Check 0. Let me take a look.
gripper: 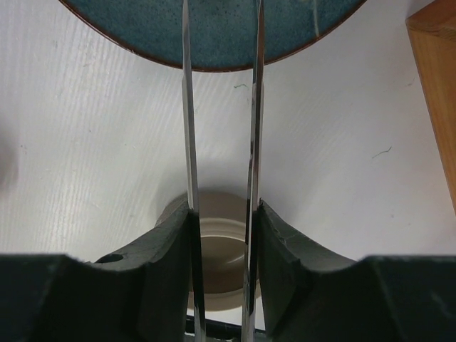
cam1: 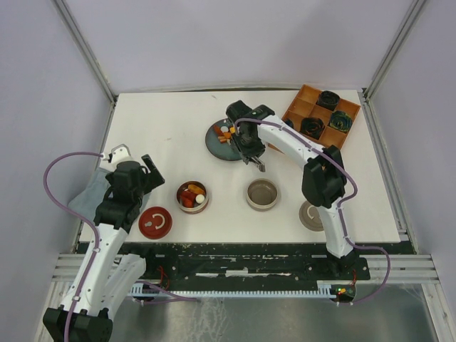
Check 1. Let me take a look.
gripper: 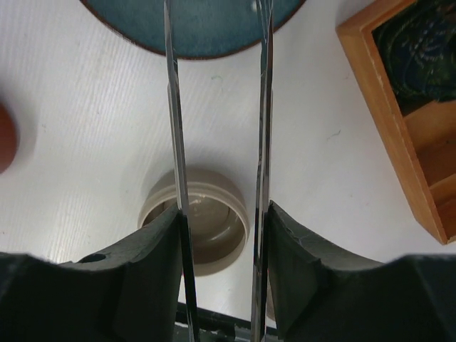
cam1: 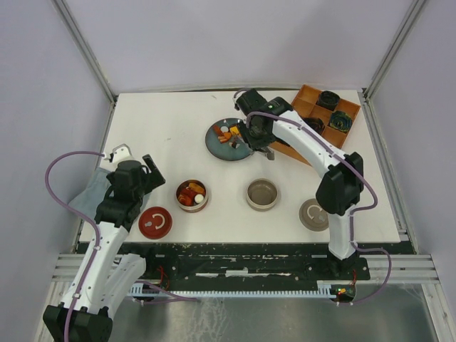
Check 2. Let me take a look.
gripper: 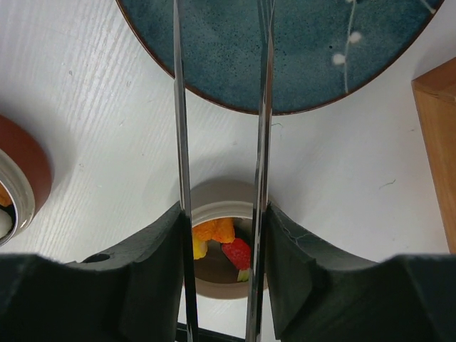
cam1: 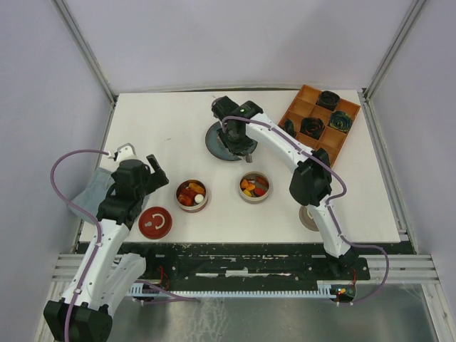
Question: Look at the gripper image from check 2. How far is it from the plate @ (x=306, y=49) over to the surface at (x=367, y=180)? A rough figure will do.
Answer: 15 cm.

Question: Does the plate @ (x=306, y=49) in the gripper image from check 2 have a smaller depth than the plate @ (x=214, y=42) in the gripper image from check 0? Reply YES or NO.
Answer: NO.

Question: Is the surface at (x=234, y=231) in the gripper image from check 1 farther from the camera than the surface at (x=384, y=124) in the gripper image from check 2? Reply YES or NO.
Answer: YES.

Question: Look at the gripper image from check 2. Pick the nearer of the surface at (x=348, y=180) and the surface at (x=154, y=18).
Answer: The surface at (x=154, y=18).

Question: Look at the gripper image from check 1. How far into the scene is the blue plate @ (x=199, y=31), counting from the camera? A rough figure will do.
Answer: 23 cm.

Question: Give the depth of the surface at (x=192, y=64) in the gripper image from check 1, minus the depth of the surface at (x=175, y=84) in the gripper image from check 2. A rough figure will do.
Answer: 6 cm.

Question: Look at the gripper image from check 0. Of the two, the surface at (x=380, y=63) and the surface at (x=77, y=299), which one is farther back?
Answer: The surface at (x=380, y=63).

